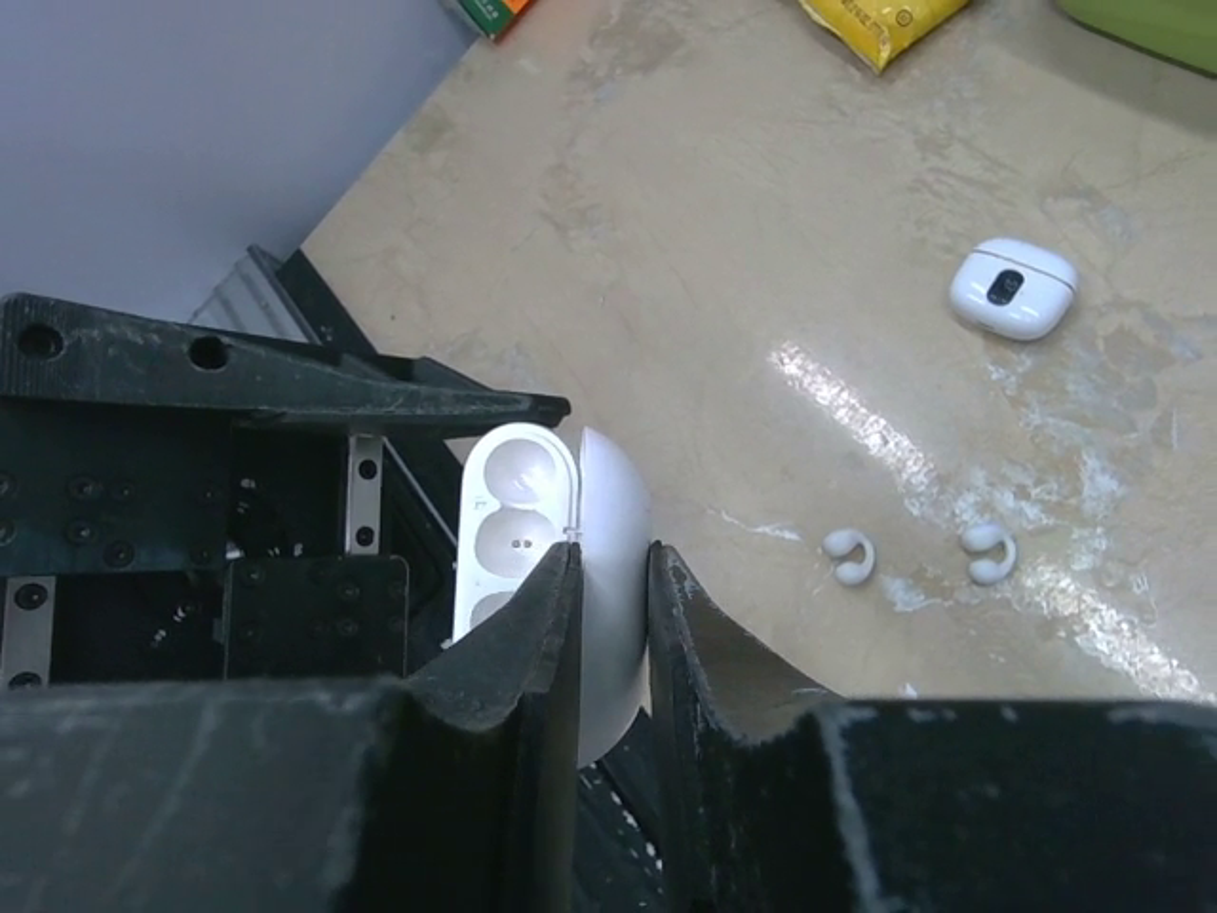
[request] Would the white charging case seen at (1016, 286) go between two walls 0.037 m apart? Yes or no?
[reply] no
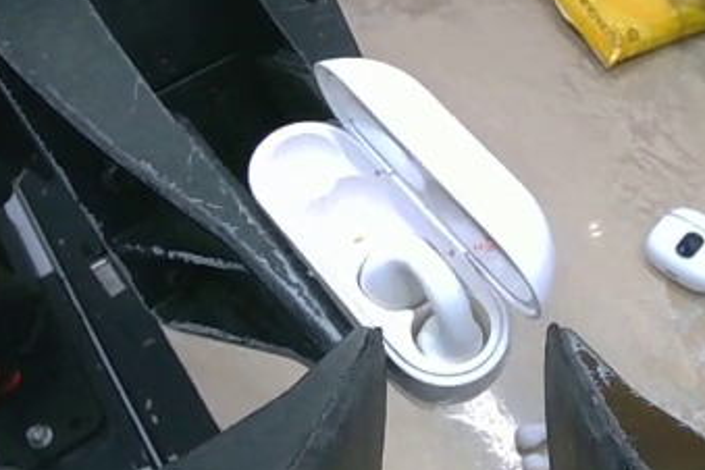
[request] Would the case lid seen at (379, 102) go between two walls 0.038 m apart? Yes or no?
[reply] yes
